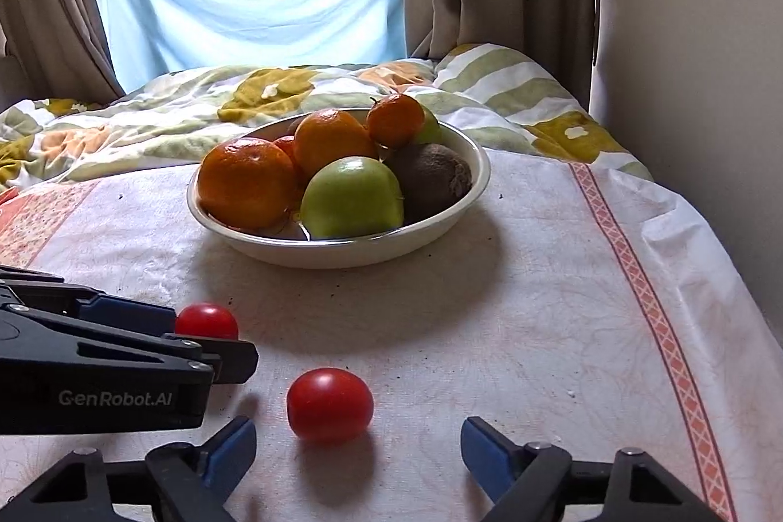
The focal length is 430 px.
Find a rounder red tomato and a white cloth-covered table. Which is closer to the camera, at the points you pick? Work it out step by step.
Rounder red tomato: at (329, 406), depth: about 15.7 cm
White cloth-covered table: at (550, 326), depth: about 20.4 cm
Compare the depths: 15.7 < 20.4
Answer: rounder red tomato
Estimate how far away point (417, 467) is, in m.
0.161
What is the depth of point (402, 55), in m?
1.294
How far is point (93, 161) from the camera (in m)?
0.818
